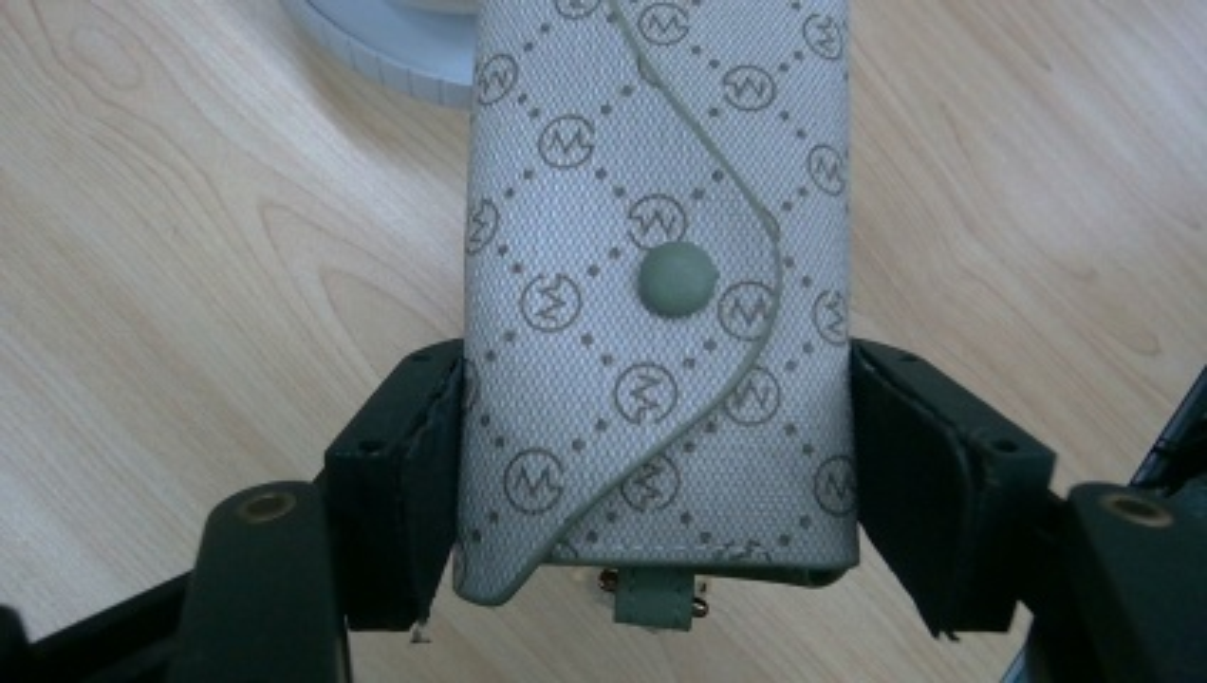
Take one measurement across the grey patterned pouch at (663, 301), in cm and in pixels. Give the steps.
Physical size ≈ 5.2 cm
Edge pixels: (468, 301), (844, 301)
Size in the image = 844 - 468 = 376 px
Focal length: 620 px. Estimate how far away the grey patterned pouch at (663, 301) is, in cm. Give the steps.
Distance = focal length · physical size / size in the image = 620 · 5.2 / 376 = 8.6 cm
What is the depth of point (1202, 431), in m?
0.259
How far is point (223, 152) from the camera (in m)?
0.194
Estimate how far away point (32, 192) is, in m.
0.182
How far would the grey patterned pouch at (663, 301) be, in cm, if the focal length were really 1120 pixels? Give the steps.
Distance = focal length · physical size / size in the image = 1120 · 5.2 / 376 = 15.5 cm
